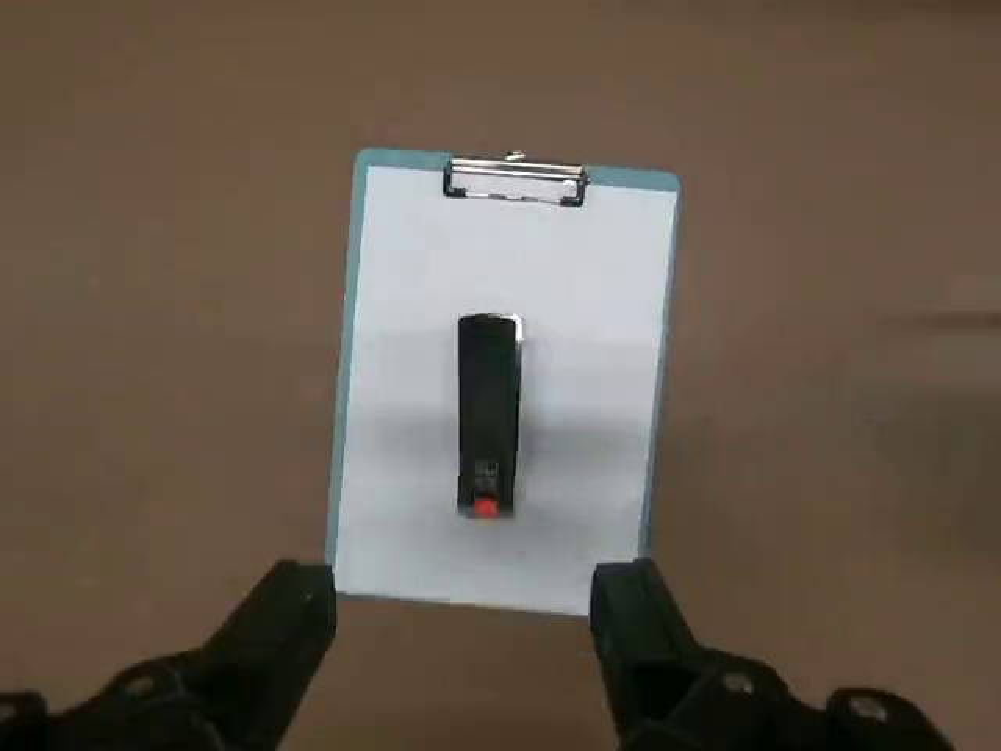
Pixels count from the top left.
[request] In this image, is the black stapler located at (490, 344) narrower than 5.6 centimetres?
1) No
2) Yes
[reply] 2)
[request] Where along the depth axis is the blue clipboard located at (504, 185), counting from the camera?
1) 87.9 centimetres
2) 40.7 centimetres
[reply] 2)
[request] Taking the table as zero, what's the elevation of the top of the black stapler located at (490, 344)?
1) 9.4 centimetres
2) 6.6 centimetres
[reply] 1)
